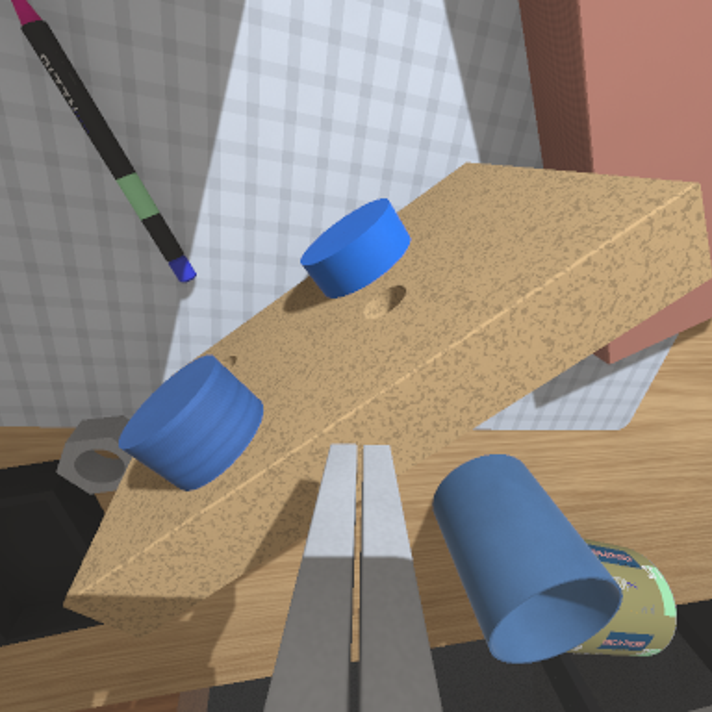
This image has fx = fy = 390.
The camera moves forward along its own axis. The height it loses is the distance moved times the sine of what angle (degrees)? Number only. 61
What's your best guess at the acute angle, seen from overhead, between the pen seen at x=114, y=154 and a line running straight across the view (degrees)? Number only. 70
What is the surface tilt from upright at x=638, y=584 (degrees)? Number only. 24
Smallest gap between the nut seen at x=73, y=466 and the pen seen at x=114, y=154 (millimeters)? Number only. 78
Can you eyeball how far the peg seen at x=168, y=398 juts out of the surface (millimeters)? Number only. 19
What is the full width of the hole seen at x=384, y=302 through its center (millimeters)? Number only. 15
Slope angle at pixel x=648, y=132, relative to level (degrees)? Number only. 0
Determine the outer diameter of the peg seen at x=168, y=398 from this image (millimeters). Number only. 31
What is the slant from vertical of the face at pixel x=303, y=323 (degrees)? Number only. 0
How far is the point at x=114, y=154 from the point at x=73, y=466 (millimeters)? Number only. 137
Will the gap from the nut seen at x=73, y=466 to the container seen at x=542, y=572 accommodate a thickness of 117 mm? yes
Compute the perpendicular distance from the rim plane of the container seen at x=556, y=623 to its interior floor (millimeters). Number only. 81
